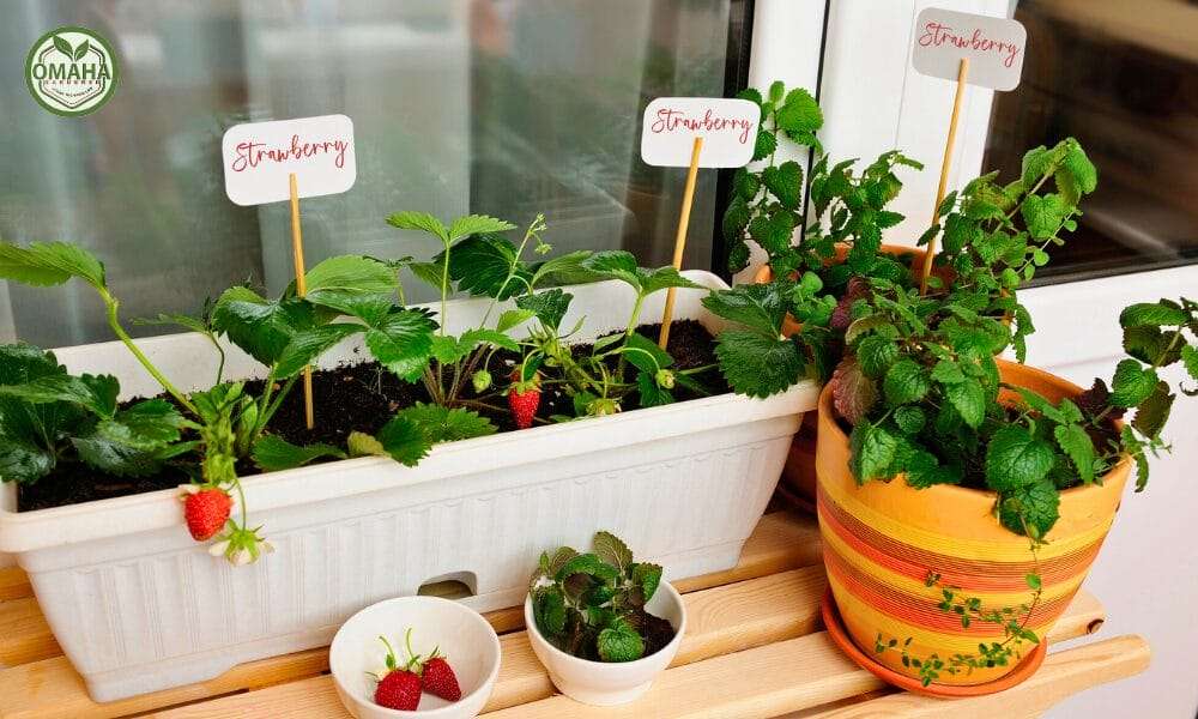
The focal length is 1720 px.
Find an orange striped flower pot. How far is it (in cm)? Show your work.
Location: (950, 549)
Edge pixels: (826, 561), (1106, 535)
Size in the image = √((1106 − 826)² + (561 − 535)²) = 281 px
True size ≈ 18.1 cm
Distance = focal length × true size / size in the image = 1720 × 18.1 / 281 = 110.8 cm
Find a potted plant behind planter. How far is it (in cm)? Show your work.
Location: (820, 233)
Edge pixels: (809, 92), (812, 499)
Size in the image = √((812 − 809)² + (499 − 92)²) = 407 px
True size ≈ 31.1 cm
Distance = focal length × true size / size in the image = 1720 × 31.1 / 407 = 131.4 cm
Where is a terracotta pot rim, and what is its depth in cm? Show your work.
Location: (973, 491)
Edge pixels: (822, 429), (1131, 458)
Size in the image = √((1131 − 822)² + (458 − 429)²) = 310 px
True size ≈ 19.2 cm
Distance = focal length × true size / size in the image = 1720 × 19.2 / 310 = 106.5 cm
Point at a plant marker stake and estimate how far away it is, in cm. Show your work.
Location: (302, 290)
Edge pixels: (292, 173), (309, 427)
Size in the image = √((309 − 292)² + (427 − 173)²) = 255 px
True size ≈ 16.3 cm
Distance = focal length × true size / size in the image = 1720 × 16.3 / 255 = 109.9 cm
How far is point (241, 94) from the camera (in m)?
1.21
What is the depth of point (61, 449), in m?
1.06
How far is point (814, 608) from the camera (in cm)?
121.7
